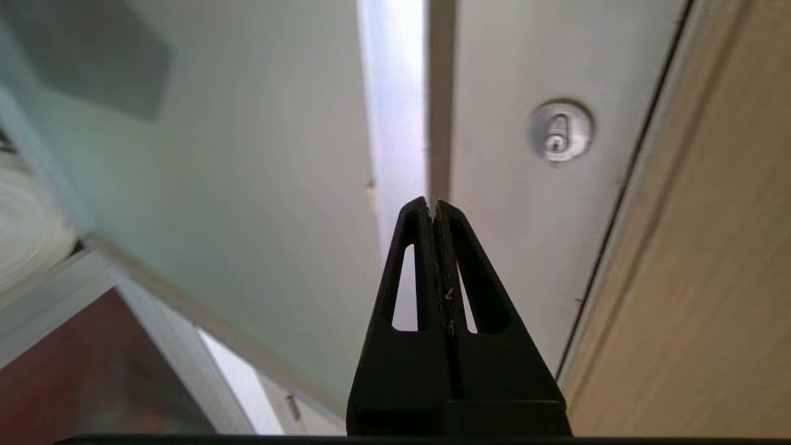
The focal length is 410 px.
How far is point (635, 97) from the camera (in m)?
0.285
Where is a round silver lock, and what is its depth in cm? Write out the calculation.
Location: (561, 128)
Edges: (562, 100), (562, 162)
Size in pixels = 162 - 100 = 62 px
Real size ≈ 5.0 cm
Distance = focal length × real size / size in pixels = 410 × 5.0 / 62 = 33.1 cm
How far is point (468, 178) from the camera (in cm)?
38.5
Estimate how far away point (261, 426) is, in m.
0.930
